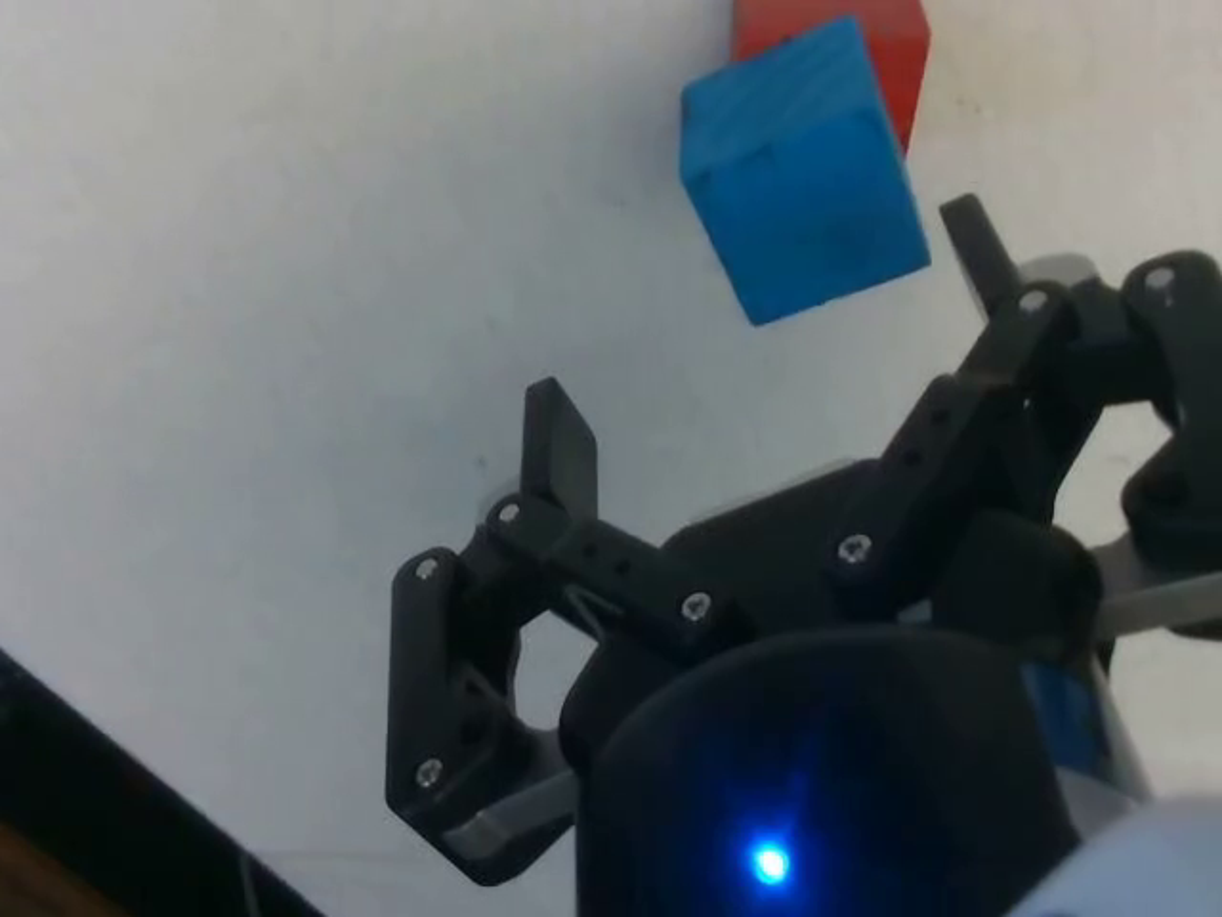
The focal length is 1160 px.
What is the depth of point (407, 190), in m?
0.397
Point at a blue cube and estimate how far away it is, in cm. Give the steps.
Position in the image: (806, 167)
Edge pixels: (754, 58), (837, 296)
Apparent size = √((837 - 754)² + (296 - 58)²) = 252 px
True size ≈ 6.4 cm
Depth = focal length × true size / apparent size = 1160 × 6.4 / 252 = 29.5 cm
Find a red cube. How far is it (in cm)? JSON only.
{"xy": [894, 56], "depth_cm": 30.7}
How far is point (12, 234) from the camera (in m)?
0.418
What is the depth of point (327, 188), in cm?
39.8
